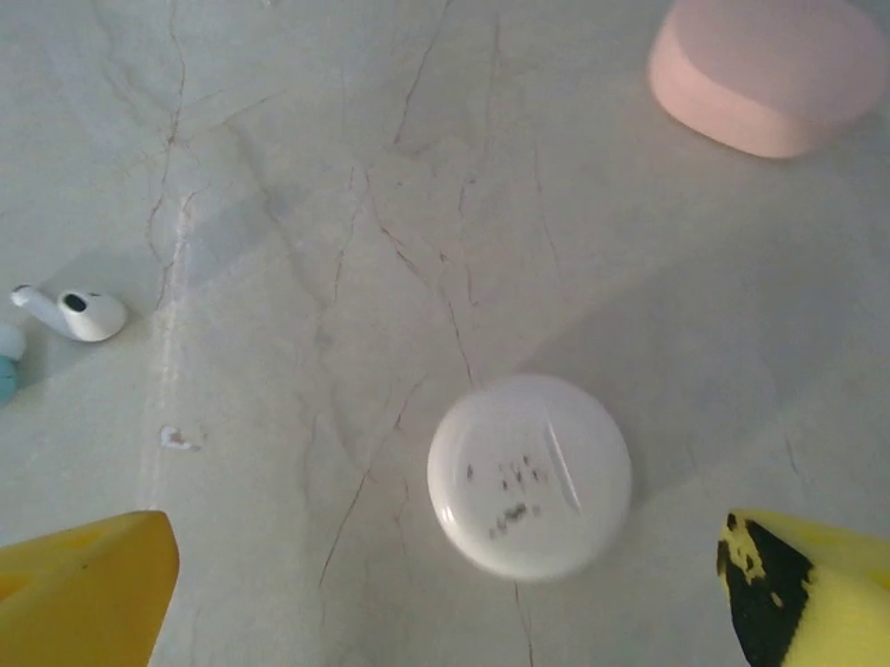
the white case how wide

5.0 centimetres

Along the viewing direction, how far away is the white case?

13.0 centimetres

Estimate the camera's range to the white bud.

14.1 centimetres

